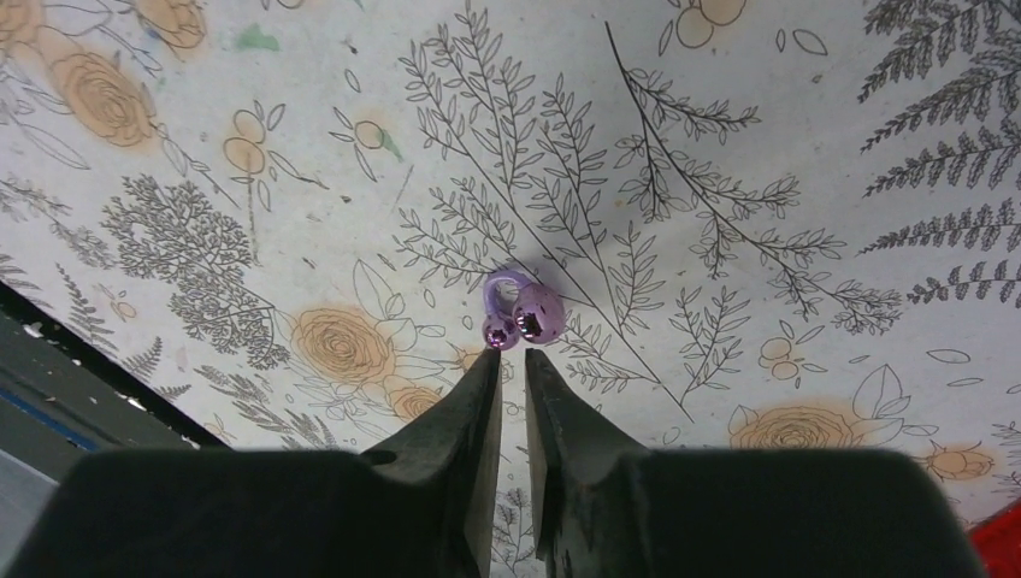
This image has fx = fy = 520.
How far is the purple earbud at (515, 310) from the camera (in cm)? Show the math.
Physical size ≈ 2.5 cm
Edge pixels: (485, 310), (564, 310)
Apparent size = 564 − 485 = 79 px
Depth = focal length × physical size / apparent size = 520 × 2.5 / 79 = 16.5 cm
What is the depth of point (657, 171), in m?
0.14
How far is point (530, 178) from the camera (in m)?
0.14
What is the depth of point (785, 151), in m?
0.13
